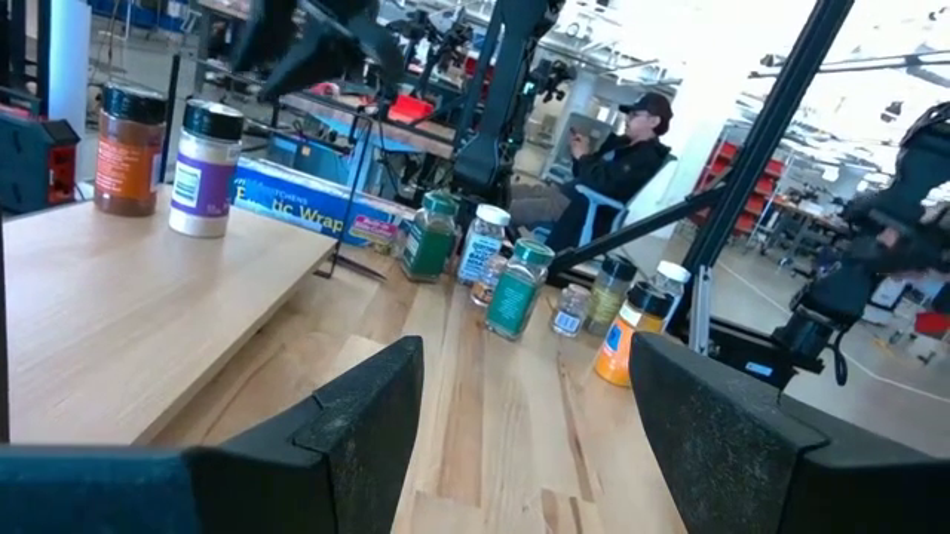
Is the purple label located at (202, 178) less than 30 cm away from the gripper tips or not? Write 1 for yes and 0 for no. 0
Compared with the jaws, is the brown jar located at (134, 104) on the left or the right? left
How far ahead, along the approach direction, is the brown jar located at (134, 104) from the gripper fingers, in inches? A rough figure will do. 12 in
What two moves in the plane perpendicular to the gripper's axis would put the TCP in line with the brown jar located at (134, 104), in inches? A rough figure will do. left by 11 in, up by 2 in
